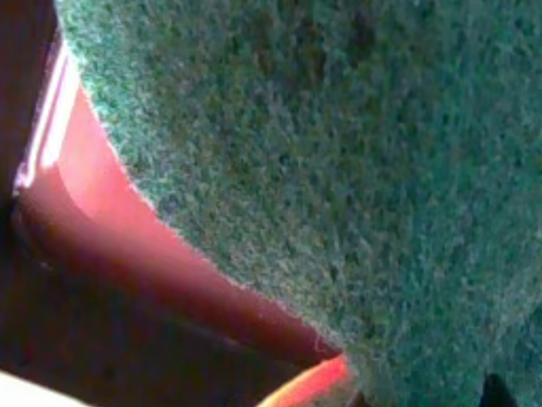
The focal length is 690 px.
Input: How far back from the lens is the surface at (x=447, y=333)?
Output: Approximately 0.074m
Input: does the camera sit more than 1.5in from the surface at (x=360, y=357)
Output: Yes
